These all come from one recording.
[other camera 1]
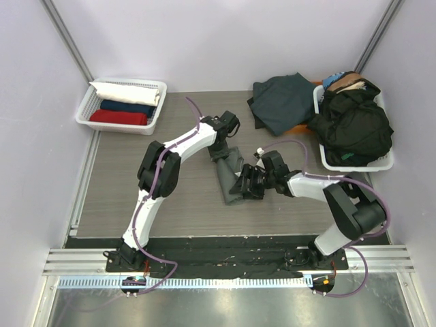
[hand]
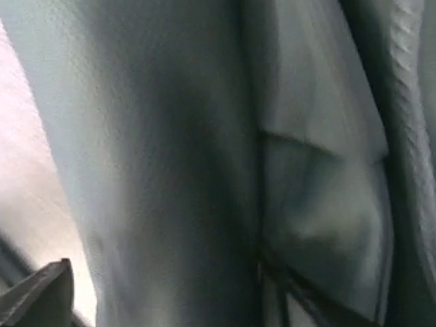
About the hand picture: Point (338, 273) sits 12.0cm from the camera.
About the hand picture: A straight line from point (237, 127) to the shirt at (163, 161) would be 1.9cm long.
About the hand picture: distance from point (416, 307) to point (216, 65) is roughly 6.9cm
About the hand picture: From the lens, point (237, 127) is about 12.0cm away.
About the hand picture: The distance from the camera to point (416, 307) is 11.7cm.
